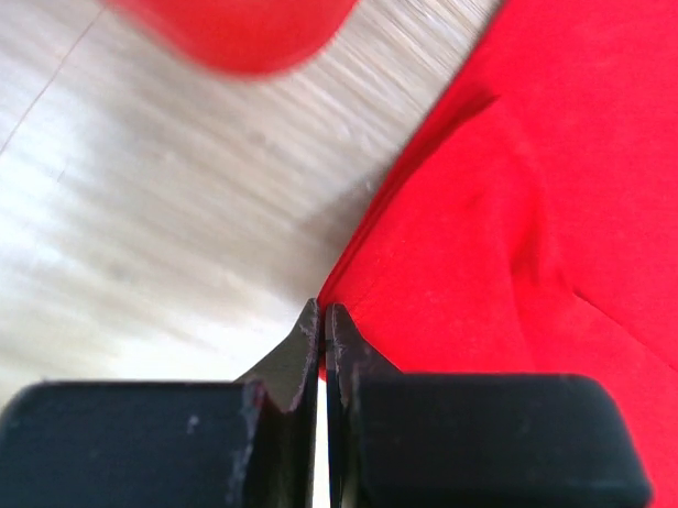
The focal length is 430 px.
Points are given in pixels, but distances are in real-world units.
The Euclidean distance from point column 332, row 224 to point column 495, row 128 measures 0.077 m.
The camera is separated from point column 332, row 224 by 0.173 m.
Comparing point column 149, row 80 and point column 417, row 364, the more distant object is point column 417, row 364.
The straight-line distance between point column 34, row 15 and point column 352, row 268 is 0.130 m.
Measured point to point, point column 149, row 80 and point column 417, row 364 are 0.146 m apart.
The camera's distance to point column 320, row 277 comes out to 0.178 m.
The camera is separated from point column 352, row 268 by 0.166 m.
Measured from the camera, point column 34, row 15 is 0.131 m away.
